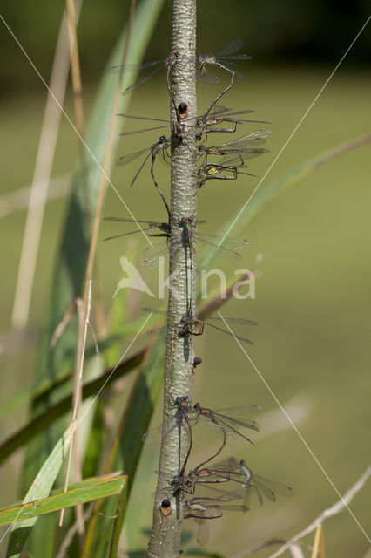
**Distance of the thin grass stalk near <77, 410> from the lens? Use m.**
0.475 meters.

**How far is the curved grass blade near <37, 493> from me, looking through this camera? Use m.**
0.450 meters.

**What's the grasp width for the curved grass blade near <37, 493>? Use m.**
0.008 meters.

